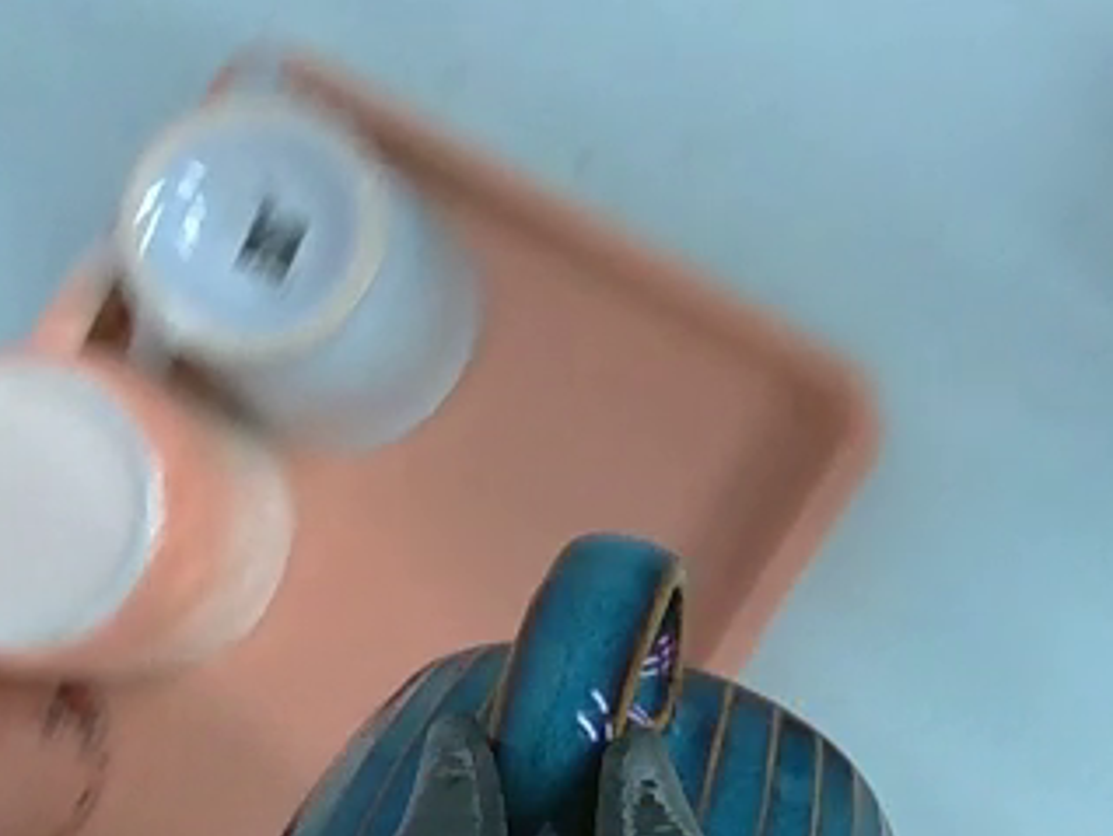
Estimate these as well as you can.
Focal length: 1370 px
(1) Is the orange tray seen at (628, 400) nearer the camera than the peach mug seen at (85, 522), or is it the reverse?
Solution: the peach mug
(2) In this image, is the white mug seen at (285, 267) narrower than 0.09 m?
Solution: yes
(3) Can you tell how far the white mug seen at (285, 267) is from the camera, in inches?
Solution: 13.1 in
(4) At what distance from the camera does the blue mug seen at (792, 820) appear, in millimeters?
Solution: 164 mm
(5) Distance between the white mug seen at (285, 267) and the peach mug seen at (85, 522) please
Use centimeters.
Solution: 7.9 cm
